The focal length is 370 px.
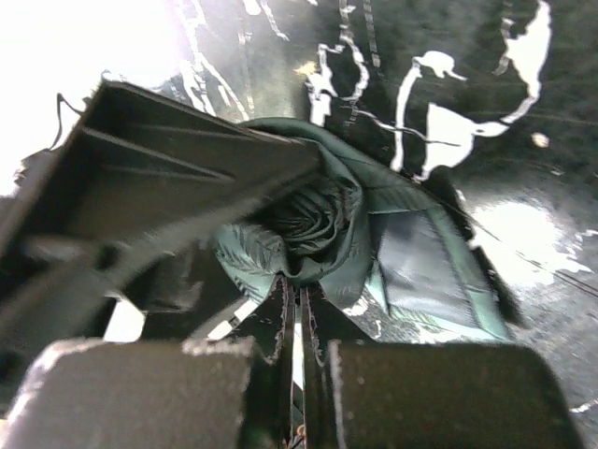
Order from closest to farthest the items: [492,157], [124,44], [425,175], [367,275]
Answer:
[492,157] → [425,175] → [367,275] → [124,44]

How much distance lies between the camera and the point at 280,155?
5.03 inches

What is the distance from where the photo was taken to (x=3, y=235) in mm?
89

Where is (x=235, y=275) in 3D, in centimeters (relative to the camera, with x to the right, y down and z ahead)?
(-2.9, 2.0, 15.9)

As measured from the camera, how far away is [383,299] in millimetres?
172

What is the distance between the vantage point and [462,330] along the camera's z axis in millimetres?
144

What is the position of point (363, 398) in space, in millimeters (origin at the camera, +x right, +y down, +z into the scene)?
(5, 14, 31)

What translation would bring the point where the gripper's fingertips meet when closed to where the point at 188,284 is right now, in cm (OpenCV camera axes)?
(-5.5, 0.9, 3.2)

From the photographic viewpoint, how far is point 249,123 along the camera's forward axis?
14.1 centimetres

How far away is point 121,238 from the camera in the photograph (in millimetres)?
100

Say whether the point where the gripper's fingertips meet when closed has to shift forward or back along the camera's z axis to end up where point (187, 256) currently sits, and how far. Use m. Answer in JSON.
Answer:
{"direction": "forward", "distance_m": 0.041}

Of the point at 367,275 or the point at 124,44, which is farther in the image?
the point at 124,44

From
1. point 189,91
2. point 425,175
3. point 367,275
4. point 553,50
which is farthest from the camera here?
point 189,91

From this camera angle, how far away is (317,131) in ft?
0.428

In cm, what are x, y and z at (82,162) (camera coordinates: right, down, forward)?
(-6.9, -2.1, 11.3)

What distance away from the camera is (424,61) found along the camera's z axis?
87 mm

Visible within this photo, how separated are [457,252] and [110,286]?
0.353ft

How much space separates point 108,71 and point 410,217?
0.341 metres

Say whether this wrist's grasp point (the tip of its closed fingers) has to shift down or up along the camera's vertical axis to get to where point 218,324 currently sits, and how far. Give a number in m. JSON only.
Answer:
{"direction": "down", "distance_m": 0.026}

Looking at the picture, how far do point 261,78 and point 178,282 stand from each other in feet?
0.344

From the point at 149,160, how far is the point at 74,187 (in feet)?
0.076

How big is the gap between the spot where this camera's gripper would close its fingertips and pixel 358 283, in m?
0.027

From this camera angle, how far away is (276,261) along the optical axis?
132mm

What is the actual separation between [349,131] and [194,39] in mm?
97

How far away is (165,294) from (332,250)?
9.3 centimetres

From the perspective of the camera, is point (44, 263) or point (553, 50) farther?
point (44, 263)
